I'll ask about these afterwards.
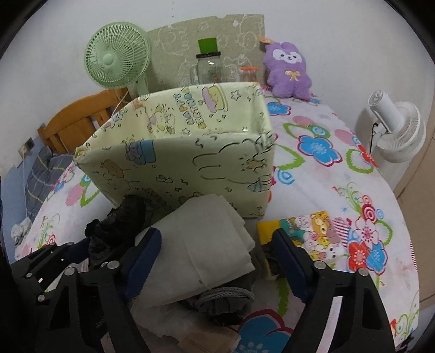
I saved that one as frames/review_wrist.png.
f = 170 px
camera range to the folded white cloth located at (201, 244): 101 mm
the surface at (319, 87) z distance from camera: 464 mm
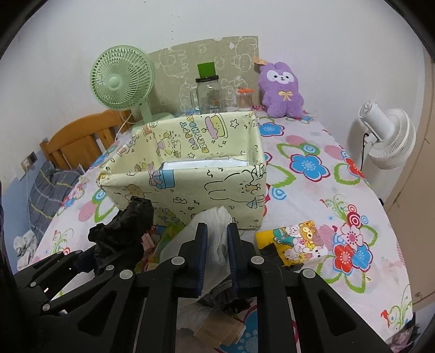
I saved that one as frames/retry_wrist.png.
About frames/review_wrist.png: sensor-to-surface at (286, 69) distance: 355 mm
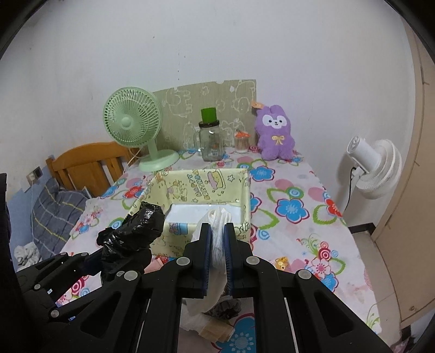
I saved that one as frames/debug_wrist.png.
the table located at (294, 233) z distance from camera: 294 mm
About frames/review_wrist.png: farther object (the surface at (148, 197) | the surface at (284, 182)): The surface at (284, 182)
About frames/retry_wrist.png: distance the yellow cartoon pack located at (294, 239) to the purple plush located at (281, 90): 451 mm
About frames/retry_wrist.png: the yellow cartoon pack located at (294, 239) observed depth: 158 mm
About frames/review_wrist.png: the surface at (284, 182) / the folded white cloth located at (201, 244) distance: 141 mm
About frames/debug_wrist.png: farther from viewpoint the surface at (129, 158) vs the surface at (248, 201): The surface at (129, 158)
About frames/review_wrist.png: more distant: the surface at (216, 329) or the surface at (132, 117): The surface at (132, 117)
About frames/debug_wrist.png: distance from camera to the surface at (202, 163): 596 mm
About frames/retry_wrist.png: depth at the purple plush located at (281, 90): 420 mm
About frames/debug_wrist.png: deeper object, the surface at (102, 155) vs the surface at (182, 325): The surface at (102, 155)
